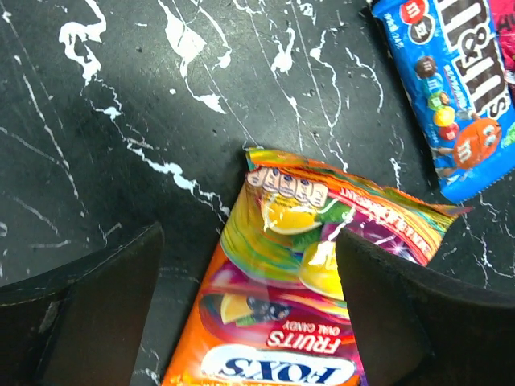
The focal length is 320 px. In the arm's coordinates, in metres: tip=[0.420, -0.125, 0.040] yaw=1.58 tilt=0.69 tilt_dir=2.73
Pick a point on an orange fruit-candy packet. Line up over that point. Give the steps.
Orange fruit-candy packet: pixel (290, 314)
Spot straight below the gripper: (246, 233)
Gap right in the picture: about 0.023 m
Gap up in the picture: about -0.046 m
Picture right, in the arm's axes = (cos(yaw), sin(yaw)) = (cos(1.58), sin(1.58)) = (-0.009, 1.000)
Picture up, in the arm's axes = (-sin(yaw), cos(yaw)) = (-1.000, -0.009)
Move = gap right * picture right + gap up * picture up = 0.023 * (-0.009, 1.000) + (-0.046) * (-1.000, -0.009) = (0.046, 0.023) m
Target = tip + move = (0.420, -0.125) + (0.046, 0.023) = (0.466, -0.102) m
Distance to move = sqrt(0.046^2 + 0.023^2) = 0.051 m
Lined up already (within 0.02 m)? 0.051 >= 0.02, so no
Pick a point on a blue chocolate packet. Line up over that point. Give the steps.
Blue chocolate packet: pixel (455, 96)
Spot straight below the gripper: (246, 233)
Gap right in the picture: about 0.118 m
Gap up in the picture: about 0.066 m
Picture right, in the arm's axes = (cos(yaw), sin(yaw)) = (cos(1.58), sin(1.58)) = (-0.009, 1.000)
Picture up, in the arm's axes = (-sin(yaw), cos(yaw)) = (-1.000, -0.009)
Move = gap right * picture right + gap up * picture up = 0.118 * (-0.009, 1.000) + 0.066 * (-1.000, -0.009) = (-0.067, 0.117) m
Target = tip + move = (0.420, -0.125) + (-0.067, 0.117) = (0.353, -0.008) m
Distance to move = sqrt((-0.067)^2 + 0.117^2) = 0.135 m
Lined up already (within 0.02 m)? 0.135 >= 0.02, so no
